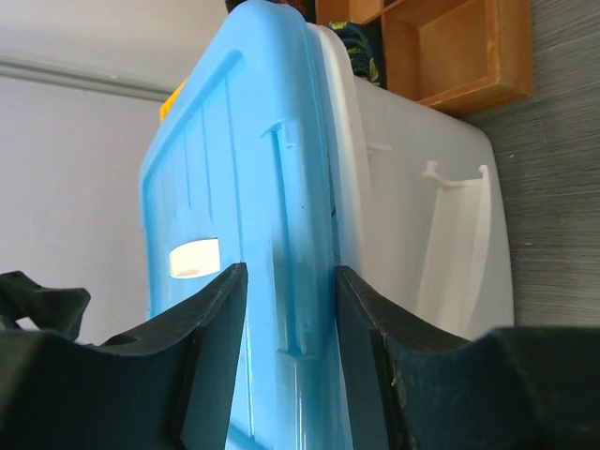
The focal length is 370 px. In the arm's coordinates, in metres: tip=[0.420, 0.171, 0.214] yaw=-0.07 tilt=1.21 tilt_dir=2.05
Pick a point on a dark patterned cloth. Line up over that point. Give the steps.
Dark patterned cloth: at (361, 39)
Going straight down, the gripper lands at: (289, 273)
Gap right in the image ~ -0.078 m (measured parallel to the ground, though from here the point appears right of the landing spot)
Gap up in the image ~ 0.176 m
Image right, in the arm's axes = (cos(yaw), sin(yaw)) = (cos(-0.07), sin(-0.07)) = (0.998, -0.070)
Image up, in the arm's axes = (-sin(yaw), cos(yaw)) = (0.070, 0.998)
Move = gap right * image right + gap up * image up = -0.078 * (0.998, -0.070) + 0.176 * (0.070, 0.998) = (-0.066, 0.181) m
Goal = tip + move = (0.420, 0.171) + (-0.066, 0.181) = (0.354, 0.352) m
Length of the move = sqrt((-0.066)**2 + 0.181**2) = 0.193 m
Lined up before the move (within 0.02 m)? 0.193 >= 0.02, so no
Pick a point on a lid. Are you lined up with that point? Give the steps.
Lid: at (234, 183)
Going straight down, the gripper lands at: (289, 273)
Gap right in the image ~ -0.047 m
Gap up in the image ~ 0.044 m
Image right, in the arm's axes = (cos(yaw), sin(yaw)) = (cos(-0.07), sin(-0.07)) = (0.998, -0.070)
Image up, in the arm's axes = (-sin(yaw), cos(yaw)) = (0.070, 0.998)
Move = gap right * image right + gap up * image up = -0.047 * (0.998, -0.070) + 0.044 * (0.070, 0.998) = (-0.044, 0.047) m
Goal = tip + move = (0.420, 0.171) + (-0.044, 0.047) = (0.376, 0.218) m
Length of the move = sqrt((-0.044)**2 + 0.047**2) = 0.064 m
Lined up (within 0.02 m)? 0.064 >= 0.02, so no
